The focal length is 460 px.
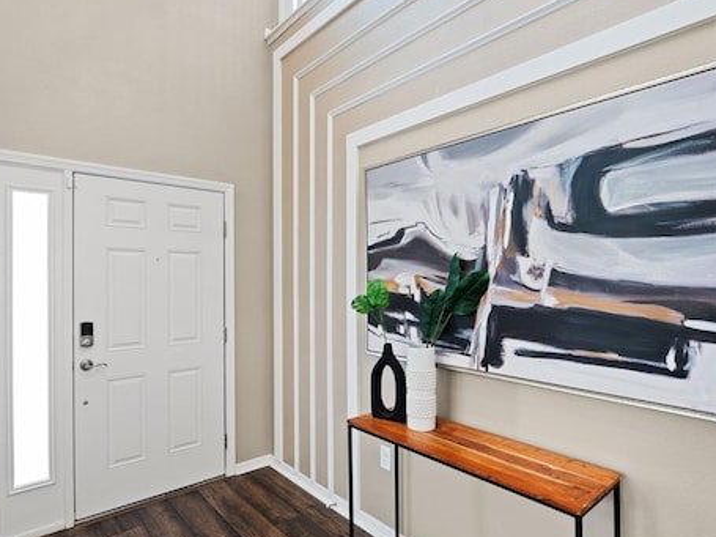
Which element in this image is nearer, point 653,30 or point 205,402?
point 653,30

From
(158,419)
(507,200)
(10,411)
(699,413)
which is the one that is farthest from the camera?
(158,419)

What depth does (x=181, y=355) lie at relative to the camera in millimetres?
2879

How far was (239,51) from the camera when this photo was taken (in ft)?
10.4

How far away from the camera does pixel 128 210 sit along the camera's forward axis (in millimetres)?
2673

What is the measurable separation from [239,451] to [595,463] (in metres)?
2.33

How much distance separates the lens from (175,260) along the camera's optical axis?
284 centimetres

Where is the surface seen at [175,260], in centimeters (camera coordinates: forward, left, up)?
(284, 114, 5)

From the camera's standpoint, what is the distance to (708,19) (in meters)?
1.30

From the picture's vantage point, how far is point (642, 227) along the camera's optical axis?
1.41m

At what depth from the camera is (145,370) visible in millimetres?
2749

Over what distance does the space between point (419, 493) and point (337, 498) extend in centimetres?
67

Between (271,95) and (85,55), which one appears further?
(271,95)

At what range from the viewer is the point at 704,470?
4.39 feet

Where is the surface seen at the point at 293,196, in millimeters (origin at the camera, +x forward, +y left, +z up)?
(3049, 434, 485)

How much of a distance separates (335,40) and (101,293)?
6.57 ft

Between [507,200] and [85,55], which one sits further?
[85,55]

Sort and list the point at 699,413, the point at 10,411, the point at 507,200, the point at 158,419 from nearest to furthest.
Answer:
1. the point at 699,413
2. the point at 507,200
3. the point at 10,411
4. the point at 158,419

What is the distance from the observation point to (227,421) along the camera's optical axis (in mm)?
3068

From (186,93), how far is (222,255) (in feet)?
3.49

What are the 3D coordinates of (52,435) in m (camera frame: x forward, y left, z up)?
(2.43, 1.64, -0.89)

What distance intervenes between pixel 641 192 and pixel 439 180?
0.82 metres

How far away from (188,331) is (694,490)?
2.60 metres
